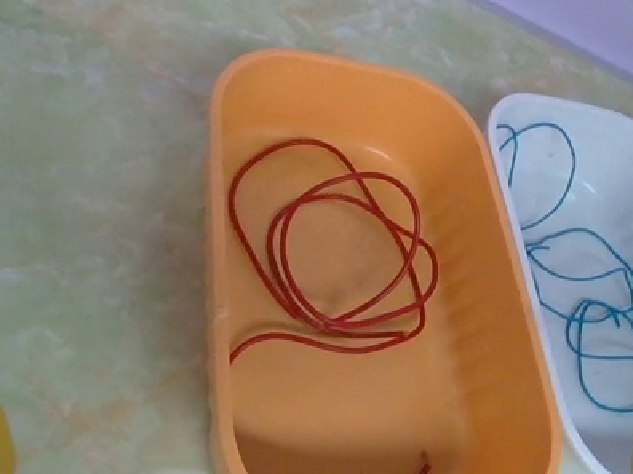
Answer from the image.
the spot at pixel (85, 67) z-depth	36.1 cm
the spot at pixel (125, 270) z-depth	31.8 cm
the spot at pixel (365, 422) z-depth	32.8 cm
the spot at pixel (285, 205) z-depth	36.7 cm
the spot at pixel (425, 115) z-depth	37.8 cm
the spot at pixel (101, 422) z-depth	28.4 cm
